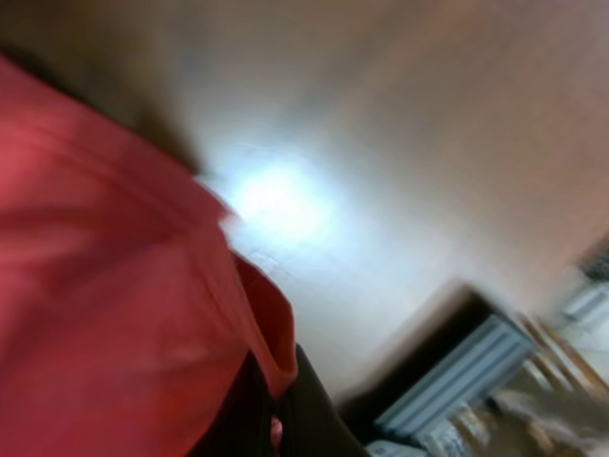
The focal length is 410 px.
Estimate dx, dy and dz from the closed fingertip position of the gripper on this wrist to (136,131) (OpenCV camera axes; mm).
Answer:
(-49, -67, 40)

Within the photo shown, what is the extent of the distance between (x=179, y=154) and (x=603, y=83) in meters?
0.192

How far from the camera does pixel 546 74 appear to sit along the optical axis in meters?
0.183

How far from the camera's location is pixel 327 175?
0.562ft

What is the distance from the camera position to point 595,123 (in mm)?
210

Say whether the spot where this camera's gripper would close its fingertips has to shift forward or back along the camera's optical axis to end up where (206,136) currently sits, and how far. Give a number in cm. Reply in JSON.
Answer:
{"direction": "forward", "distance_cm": 5.0}

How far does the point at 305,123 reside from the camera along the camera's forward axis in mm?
155

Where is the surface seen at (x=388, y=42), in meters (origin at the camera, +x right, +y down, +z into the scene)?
(0.030, -0.067, 0.151)

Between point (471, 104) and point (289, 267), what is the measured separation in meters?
0.104

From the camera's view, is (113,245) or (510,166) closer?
(113,245)

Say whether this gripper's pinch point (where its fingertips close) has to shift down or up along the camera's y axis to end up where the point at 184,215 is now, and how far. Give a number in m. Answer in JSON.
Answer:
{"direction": "up", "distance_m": 0.040}

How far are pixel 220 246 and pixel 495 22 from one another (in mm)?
137

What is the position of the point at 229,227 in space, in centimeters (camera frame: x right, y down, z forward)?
(-3.1, 0.0, 16.7)

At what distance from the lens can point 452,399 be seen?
10.53 inches

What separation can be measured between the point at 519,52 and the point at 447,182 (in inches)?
2.32

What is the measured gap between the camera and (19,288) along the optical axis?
0.147 m

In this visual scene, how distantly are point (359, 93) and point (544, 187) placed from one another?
12.5 centimetres

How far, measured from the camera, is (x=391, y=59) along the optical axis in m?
0.154

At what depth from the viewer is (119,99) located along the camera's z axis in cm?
12.8

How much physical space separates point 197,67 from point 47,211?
0.073 metres

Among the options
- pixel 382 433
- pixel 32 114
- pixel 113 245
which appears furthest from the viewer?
pixel 382 433

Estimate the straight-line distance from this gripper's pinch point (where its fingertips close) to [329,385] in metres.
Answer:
0.167

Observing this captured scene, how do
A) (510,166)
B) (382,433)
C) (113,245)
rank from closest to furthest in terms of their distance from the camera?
(113,245) < (510,166) < (382,433)

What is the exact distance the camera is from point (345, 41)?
0.145 meters

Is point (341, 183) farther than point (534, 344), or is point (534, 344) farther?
point (534, 344)

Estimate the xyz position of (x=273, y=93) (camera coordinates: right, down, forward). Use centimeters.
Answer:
(-1.1, -4.8, 14.5)
